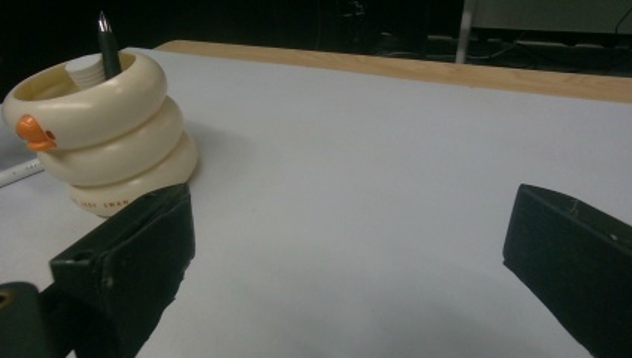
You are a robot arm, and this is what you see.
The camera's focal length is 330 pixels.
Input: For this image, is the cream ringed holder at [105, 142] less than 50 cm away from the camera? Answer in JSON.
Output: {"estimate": true}
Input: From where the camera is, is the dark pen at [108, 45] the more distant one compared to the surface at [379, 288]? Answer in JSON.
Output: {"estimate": true}
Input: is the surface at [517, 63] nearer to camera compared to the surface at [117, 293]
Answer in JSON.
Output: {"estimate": false}
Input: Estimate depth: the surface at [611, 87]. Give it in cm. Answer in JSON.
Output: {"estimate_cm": 32.9}
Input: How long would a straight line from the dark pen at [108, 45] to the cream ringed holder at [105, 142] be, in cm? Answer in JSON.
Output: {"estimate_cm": 8.4}
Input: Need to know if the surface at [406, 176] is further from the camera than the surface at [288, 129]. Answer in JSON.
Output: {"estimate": false}
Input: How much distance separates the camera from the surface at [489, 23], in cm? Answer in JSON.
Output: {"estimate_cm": 142.5}
